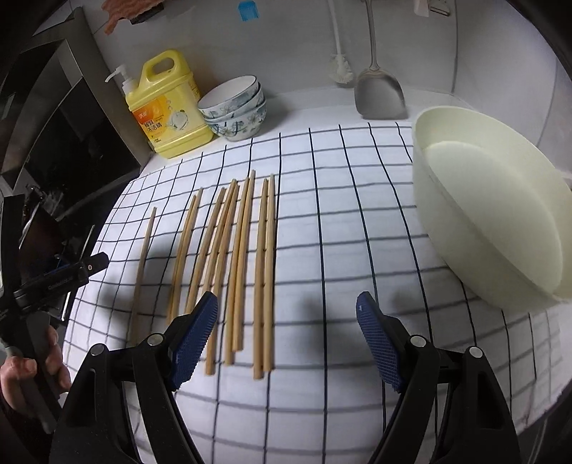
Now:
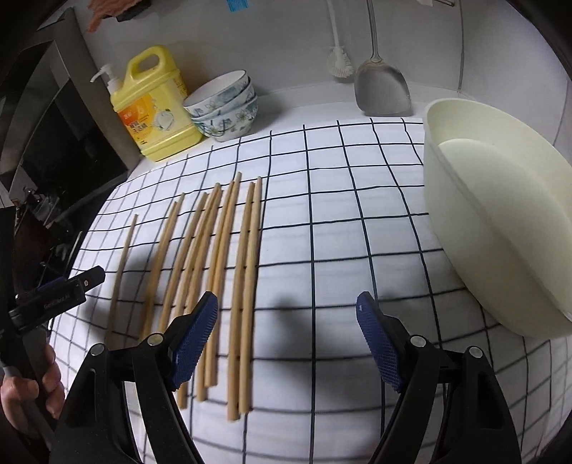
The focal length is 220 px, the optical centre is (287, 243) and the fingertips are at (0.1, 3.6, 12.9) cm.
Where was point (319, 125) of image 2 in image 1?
[323, 129]
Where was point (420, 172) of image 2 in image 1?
[410, 171]
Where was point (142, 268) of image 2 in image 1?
[166, 255]
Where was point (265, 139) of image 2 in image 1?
[275, 141]
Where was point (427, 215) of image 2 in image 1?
[415, 207]
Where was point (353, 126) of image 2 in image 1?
[353, 130]
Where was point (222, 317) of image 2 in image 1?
[246, 292]
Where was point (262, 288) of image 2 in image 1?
[280, 267]
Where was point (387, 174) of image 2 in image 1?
[382, 173]
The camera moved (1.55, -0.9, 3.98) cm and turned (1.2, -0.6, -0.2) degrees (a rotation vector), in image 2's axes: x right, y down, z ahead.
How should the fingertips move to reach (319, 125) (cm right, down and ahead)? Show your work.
Match in image 1: (323, 129)
Lens distortion: too large to triangulate
Estimated depth ≈ 26.9 cm
Right of the camera ≈ 4.4 cm
Down from the camera ≈ -16.2 cm
From the fingertips = (right, down, depth) − fingertips = (4.4, -16.2, 26.9) − (0.1, 3.6, 12.9) = (4.3, -19.8, 14.0) cm
Between the fingers? no
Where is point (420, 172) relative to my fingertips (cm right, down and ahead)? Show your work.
Match in image 1: (410, 171)
Lens distortion: too large to triangulate
Estimated depth ≈ 21.0 cm
Right of the camera ≈ 15.4 cm
Down from the camera ≈ -8.2 cm
From the fingertips = (right, down, depth) − fingertips = (15.4, -8.2, 21.0) − (0.1, 3.6, 12.9) = (15.3, -11.8, 8.1) cm
Between the fingers? no
